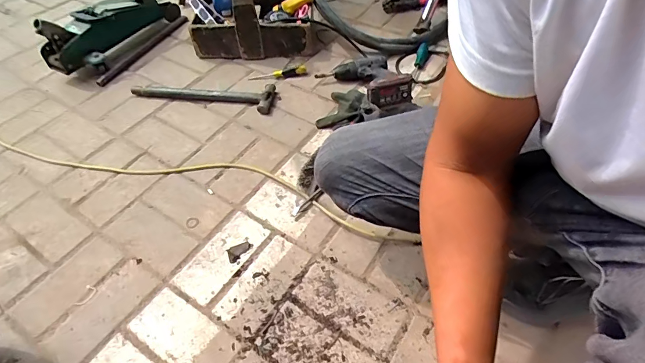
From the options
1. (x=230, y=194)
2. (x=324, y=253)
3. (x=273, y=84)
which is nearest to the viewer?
(x=324, y=253)

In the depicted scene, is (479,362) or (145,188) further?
(145,188)

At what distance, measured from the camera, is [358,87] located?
39.22 inches

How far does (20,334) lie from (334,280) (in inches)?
21.27

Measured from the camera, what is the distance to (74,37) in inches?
41.09

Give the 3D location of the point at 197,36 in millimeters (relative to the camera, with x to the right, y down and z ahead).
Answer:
(-345, -399, 1063)

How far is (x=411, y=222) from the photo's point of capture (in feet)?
1.705

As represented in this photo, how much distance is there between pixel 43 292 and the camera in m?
0.699

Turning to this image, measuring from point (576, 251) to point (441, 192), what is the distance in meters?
0.126

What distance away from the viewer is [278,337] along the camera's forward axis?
2.089 ft

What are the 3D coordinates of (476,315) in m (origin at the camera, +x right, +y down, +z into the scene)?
(0.138, 0.119, 0.344)

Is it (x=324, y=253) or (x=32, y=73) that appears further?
(x=32, y=73)

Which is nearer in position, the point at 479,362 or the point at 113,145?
the point at 479,362

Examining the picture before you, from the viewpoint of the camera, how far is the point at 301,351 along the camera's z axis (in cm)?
62.3

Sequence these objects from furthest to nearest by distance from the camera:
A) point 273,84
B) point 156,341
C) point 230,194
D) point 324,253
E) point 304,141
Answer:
point 273,84 > point 304,141 > point 230,194 > point 324,253 > point 156,341

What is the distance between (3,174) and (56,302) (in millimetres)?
417

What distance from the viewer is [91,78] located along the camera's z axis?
1113mm

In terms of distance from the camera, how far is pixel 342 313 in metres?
0.657

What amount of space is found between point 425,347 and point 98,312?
56.1 cm

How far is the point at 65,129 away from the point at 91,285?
489mm

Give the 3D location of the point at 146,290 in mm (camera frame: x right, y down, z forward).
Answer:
(-318, 197, 696)

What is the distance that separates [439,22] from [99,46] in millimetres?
969

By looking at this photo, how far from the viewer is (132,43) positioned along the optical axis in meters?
1.077
